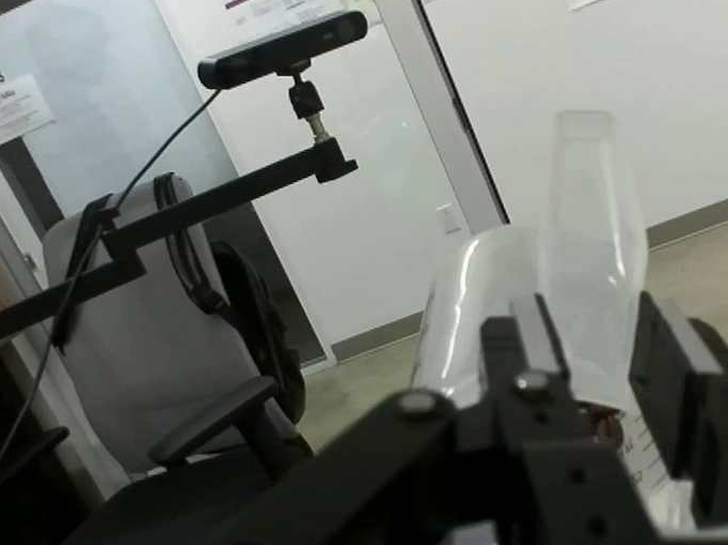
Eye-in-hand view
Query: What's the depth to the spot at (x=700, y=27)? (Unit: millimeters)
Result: 3121
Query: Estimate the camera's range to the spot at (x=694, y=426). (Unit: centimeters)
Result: 13.1
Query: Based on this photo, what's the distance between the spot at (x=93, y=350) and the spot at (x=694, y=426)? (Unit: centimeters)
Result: 175.2
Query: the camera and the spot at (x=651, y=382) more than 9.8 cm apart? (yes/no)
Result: yes
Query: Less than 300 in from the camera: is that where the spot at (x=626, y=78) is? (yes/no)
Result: yes
